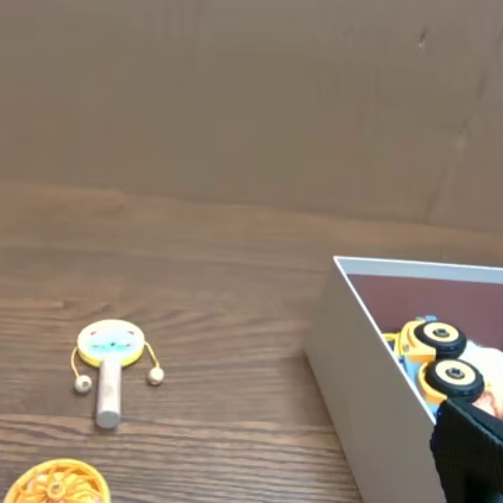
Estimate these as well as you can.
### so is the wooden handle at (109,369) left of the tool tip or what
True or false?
True

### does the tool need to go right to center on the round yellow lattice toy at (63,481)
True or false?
False

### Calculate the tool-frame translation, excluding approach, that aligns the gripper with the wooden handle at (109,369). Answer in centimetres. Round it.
Left: 7 cm and down: 14 cm

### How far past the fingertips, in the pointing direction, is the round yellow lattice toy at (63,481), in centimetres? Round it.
8 cm

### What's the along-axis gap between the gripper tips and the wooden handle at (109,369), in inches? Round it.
7 in

